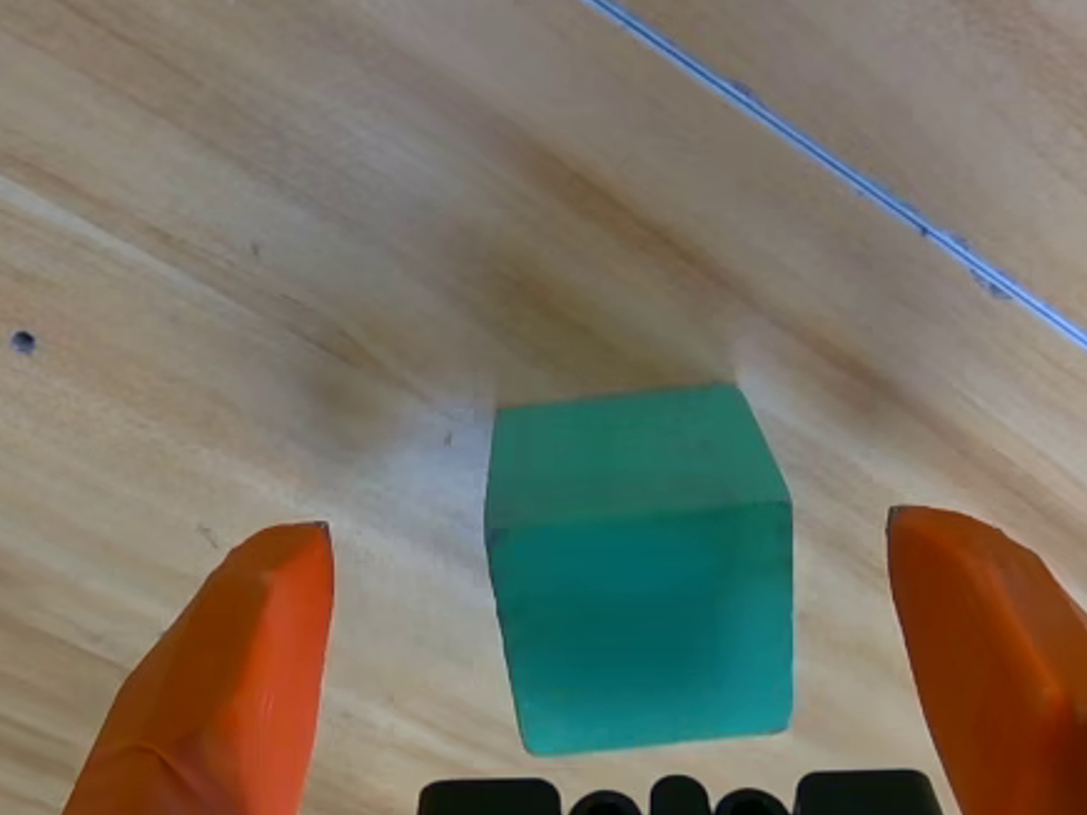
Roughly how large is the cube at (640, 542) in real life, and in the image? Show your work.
True size ~ 5.5 cm
Edge pixels: (625, 393), (661, 743)
Size in the image = sqrt((661 - 625)**2 + (743 - 393)**2) = 352 px
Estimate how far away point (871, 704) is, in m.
0.195
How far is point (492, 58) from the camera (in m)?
0.138
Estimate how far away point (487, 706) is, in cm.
19.3
